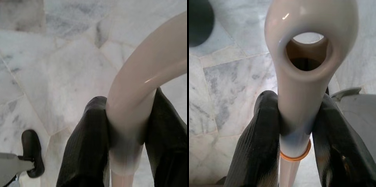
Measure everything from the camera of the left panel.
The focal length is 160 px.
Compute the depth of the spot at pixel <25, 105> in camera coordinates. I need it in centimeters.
approximately 70.8cm

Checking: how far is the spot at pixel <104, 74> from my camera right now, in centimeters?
approximately 67.3cm

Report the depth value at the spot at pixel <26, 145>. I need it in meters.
approximately 0.664m

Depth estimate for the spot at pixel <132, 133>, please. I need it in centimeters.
approximately 7.1cm

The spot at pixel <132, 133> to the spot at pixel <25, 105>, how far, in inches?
approximately 28.0in

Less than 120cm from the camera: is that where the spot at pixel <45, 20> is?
yes

